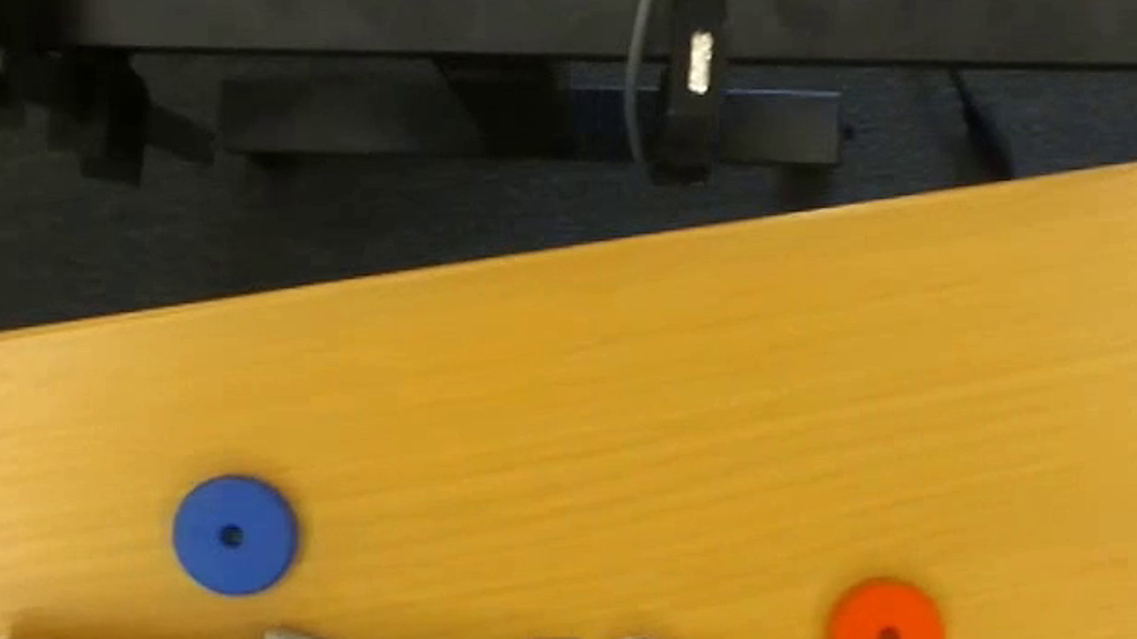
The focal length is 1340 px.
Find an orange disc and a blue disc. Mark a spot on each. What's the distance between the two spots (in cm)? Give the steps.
Orange disc: pixel (887, 619), depth ≈ 43.4 cm
Blue disc: pixel (230, 528), depth ≈ 42.4 cm
Offset across the image ≈ 21.2 cm
Depth offset = 43.4 - 42.4 = 1.0 cm
Straight-line distance = √(offset across the image² + depth offset²) = √(21.2² + 1.0²) = 21.2 cm
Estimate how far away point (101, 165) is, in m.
0.528
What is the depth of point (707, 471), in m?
0.435
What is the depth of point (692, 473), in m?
0.435
